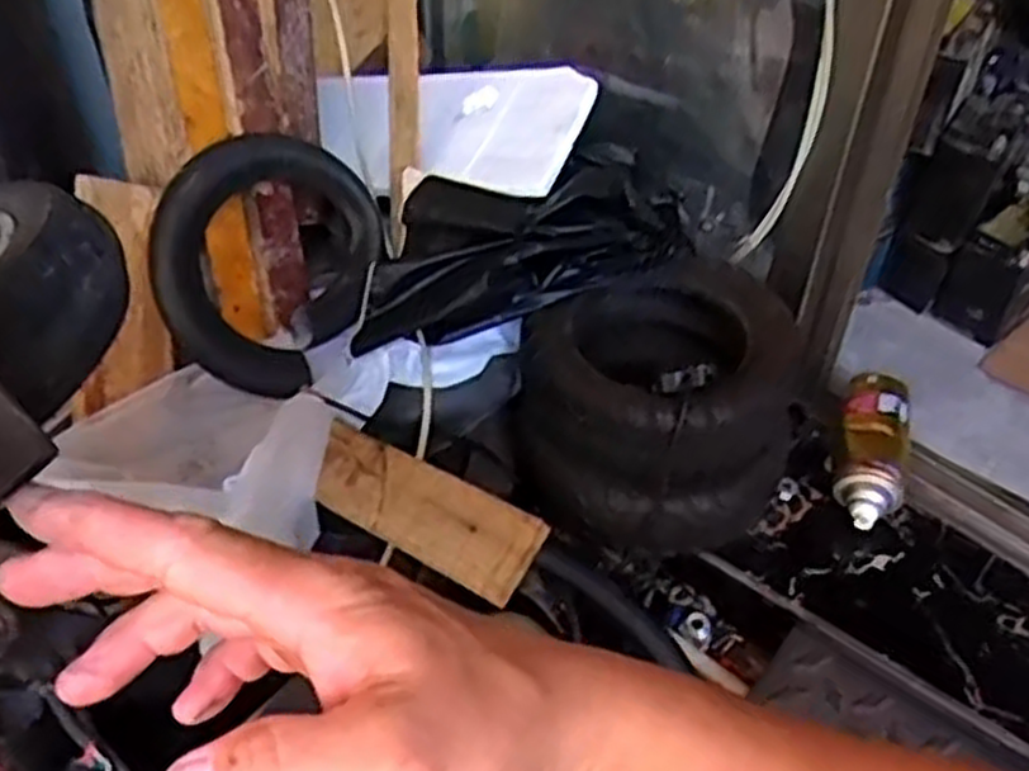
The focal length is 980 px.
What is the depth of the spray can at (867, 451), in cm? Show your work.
Edges: (882, 373), (864, 531)
Actual span: about 16.0 cm
Span in the image = sqrt((882 - 864)^2 + (531 - 373)^2) = 159 px
Depth = focal length * actual span / span in the image = 980 * 16.0 / 159 = 98.6 cm
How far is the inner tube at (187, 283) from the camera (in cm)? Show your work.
Edges: (269, 133), (269, 398)
Actual span: about 24.7 cm
Span in the image = 398 - 133 = 265 px
Depth = focal length * actual span / span in the image = 980 * 24.7 / 265 = 91.3 cm
